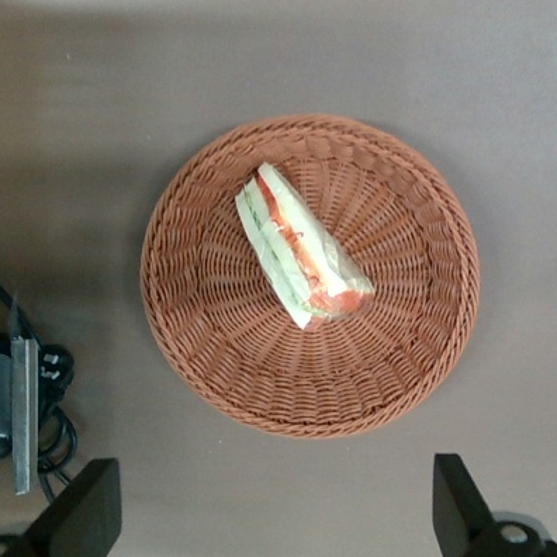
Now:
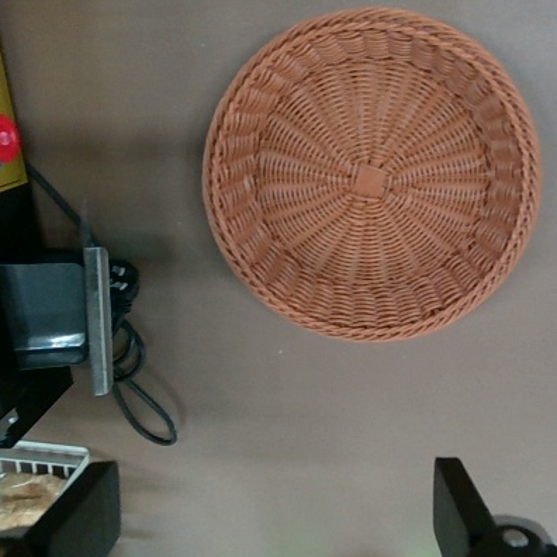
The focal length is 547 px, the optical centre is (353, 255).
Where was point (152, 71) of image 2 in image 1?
[95, 160]
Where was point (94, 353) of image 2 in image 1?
[18, 449]
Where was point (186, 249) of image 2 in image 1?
[124, 337]
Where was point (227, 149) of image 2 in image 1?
[167, 243]
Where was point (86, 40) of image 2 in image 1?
[29, 127]
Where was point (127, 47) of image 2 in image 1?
[70, 136]
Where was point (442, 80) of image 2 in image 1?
[384, 181]
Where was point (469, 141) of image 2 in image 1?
[411, 239]
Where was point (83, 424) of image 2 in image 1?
[6, 516]
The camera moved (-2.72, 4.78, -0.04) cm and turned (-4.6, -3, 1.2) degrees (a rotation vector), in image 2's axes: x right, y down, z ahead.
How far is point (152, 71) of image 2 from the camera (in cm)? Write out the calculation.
Same point in image 1: (95, 160)
Lens distortion: small
Corrected for the turn = (95, 160) rotated by (4.6, 3, -1.2) degrees = (123, 122)
Disparity in y = 122 - 71 = 51 px
Pixels from centre = 122 - 255 = -133 px
Depth = (focal length × move down - pixels from centre × move ahead) / disparity = (547 × 4.78 - (-133) × (-0.04)) / 51 = (2614.66 - 5.32) / 51 = 2609.34 / 51 = 51.2 cm
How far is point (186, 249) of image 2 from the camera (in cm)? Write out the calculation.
Same point in image 1: (124, 337)
Lens distortion: small
Corrected for the turn = (124, 337) rotated by (4.6, 3, -1.2) degrees = (160, 296)
Disparity in y = 296 - 249 = 47 px
Pixels from centre = 296 - 255 = 41 px
Depth = (focal length × move down - pixels from centre × move ahead) / disparity = (547 × 4.78 - 41 × (-0.04)) / 47 = (2614.66 - (-1.64)) / 47 = 2616.3 / 47 = 55.7 cm
